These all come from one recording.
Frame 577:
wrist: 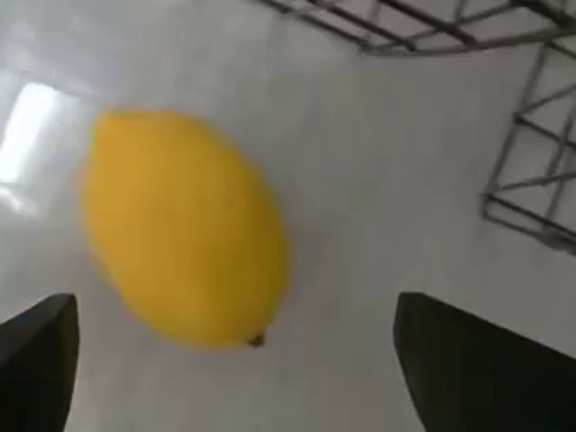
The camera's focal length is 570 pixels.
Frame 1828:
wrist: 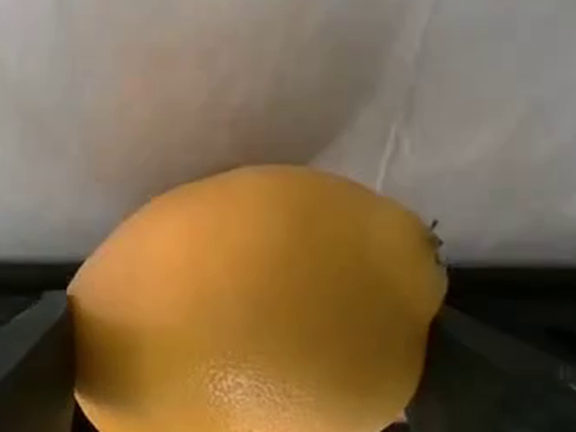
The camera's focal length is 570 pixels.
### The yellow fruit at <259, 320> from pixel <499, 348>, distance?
About 3.4 cm.

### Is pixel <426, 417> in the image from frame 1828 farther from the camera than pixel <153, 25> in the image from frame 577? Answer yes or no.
No.

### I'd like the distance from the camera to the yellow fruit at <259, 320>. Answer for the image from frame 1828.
About 8.6 cm.

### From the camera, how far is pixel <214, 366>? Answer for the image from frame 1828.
About 8.6 cm.

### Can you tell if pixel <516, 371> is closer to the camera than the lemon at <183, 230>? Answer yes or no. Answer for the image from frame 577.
Yes.

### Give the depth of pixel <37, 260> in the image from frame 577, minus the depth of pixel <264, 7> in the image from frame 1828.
7.1 cm.

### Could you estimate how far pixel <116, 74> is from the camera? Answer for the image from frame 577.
About 17.2 cm.

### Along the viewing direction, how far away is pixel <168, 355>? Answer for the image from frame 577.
About 18.0 cm.

